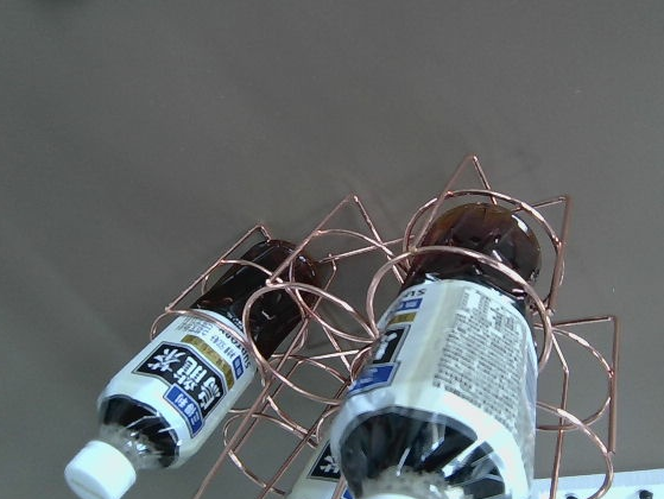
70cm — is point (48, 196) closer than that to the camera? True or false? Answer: true
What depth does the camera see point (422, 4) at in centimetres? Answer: 28.4
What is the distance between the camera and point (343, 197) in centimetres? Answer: 36.1
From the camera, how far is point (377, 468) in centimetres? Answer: 16.5
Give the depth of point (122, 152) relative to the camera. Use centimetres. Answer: 39.0
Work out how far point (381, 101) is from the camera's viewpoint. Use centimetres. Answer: 31.8
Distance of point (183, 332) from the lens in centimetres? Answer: 32.1
